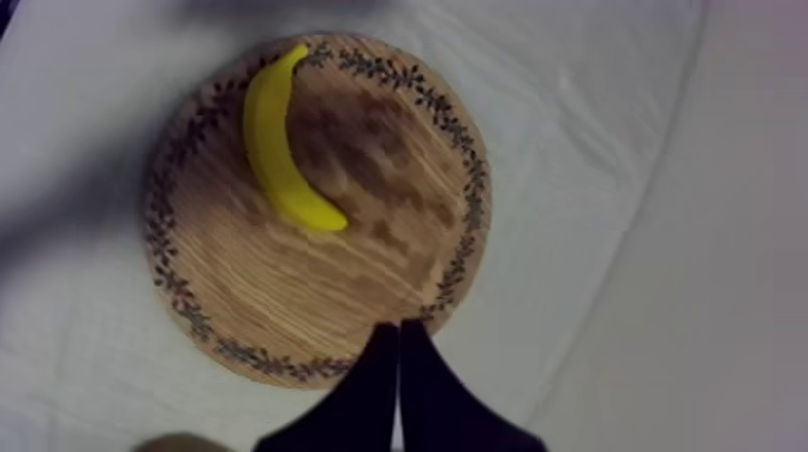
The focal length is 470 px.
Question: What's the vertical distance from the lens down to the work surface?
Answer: 357 millimeters.

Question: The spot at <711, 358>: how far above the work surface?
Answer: 165 millimeters.

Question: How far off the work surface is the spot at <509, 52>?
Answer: 0 millimeters.

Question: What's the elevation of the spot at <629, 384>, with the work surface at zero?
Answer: 90 millimeters.

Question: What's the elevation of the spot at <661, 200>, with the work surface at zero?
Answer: 23 millimeters.

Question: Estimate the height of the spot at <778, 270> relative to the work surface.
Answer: 195 millimeters.

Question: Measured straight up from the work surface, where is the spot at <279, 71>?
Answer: 27 millimeters.

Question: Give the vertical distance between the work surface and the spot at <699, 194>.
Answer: 68 millimeters.

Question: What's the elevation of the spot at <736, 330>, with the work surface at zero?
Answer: 178 millimeters.

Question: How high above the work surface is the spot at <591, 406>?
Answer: 62 millimeters.

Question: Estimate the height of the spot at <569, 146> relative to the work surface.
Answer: 0 millimeters.

